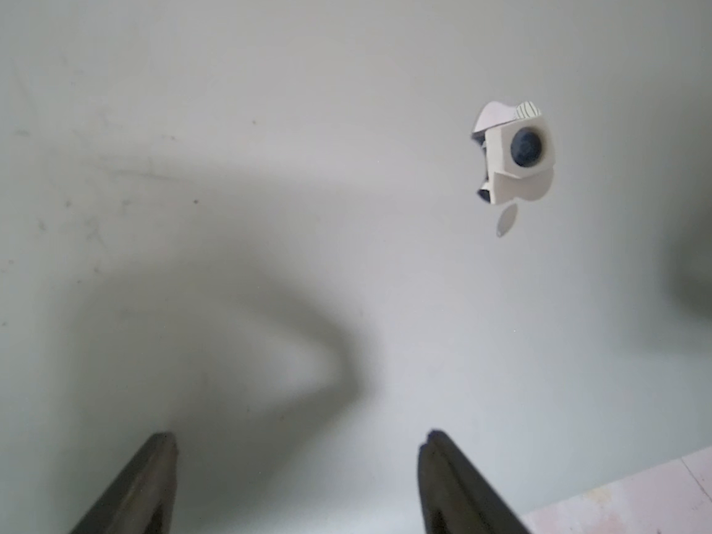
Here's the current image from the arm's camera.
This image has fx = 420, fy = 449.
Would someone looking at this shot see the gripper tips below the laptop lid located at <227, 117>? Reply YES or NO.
YES.
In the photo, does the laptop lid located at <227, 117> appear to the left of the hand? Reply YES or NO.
YES.
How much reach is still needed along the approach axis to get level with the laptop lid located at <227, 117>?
Roughly 0.040 m ahead of the tips.
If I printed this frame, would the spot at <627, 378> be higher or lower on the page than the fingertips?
In the frame, the spot at <627, 378> appears higher than the fingertips.
